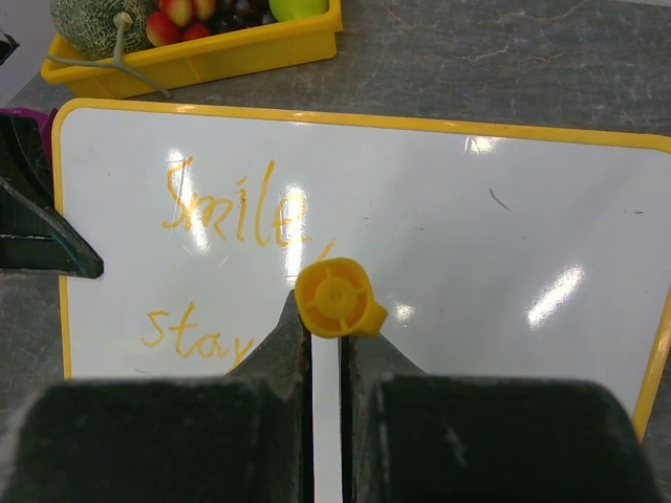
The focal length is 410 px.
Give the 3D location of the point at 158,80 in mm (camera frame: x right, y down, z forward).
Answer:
(-217, -214, 505)

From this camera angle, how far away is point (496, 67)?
445 mm

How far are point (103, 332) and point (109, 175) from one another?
0.348 ft

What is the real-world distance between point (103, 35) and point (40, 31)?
274 millimetres

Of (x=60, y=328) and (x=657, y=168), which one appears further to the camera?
(x=60, y=328)

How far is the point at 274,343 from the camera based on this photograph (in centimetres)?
9.9

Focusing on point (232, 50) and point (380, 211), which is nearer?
point (380, 211)

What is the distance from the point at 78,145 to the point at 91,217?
0.046 m

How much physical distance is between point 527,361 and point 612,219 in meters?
0.074

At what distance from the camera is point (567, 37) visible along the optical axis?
44.5 cm

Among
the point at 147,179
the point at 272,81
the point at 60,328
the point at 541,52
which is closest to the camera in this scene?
the point at 147,179

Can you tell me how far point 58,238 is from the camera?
10.32 inches

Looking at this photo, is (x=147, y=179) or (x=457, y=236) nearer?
(x=457, y=236)

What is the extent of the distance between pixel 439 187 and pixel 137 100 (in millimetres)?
486

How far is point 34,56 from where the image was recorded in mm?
631

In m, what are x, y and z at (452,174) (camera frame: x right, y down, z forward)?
(0.055, -0.036, 0.191)

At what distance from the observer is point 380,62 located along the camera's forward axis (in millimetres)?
480

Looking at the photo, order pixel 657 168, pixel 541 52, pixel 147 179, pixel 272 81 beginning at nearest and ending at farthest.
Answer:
1. pixel 657 168
2. pixel 147 179
3. pixel 541 52
4. pixel 272 81

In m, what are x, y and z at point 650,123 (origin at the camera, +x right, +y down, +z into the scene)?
(0.298, -0.121, 0.381)

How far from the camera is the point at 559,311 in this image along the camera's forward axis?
0.186 m

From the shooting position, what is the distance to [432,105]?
438mm

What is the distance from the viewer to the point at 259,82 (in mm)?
504

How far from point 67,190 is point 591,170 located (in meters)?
0.297
